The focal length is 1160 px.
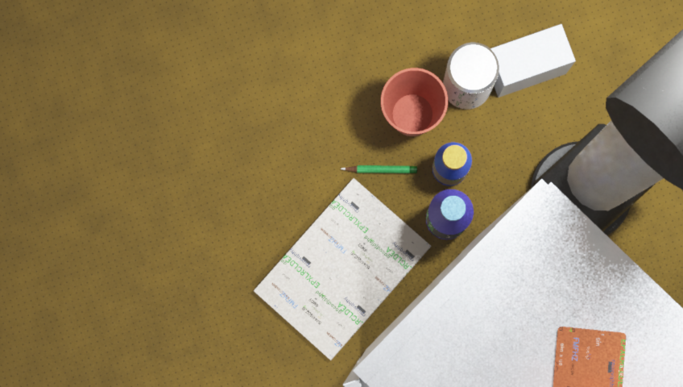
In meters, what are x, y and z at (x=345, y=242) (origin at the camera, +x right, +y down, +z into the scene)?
(0.006, 0.066, 1.566)

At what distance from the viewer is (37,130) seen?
1608 millimetres

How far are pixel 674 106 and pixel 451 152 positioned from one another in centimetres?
59.5

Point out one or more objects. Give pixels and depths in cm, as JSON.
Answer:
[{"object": "bottle", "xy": [449, 214], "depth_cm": 141.5}]

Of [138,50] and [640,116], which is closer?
[640,116]

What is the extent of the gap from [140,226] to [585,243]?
813 mm

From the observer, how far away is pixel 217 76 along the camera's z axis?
1.606 m

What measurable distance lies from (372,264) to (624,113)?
0.682 meters

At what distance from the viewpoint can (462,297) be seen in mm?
924

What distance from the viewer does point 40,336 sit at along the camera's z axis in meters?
1.577

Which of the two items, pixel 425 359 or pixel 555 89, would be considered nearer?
pixel 425 359

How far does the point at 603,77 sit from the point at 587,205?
271mm

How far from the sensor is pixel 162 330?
1.572 meters

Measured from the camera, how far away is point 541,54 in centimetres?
150.9

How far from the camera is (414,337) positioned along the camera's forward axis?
922 mm

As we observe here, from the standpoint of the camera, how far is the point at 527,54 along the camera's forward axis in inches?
59.46

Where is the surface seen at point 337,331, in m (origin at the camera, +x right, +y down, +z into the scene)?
(-0.005, 0.185, 1.553)
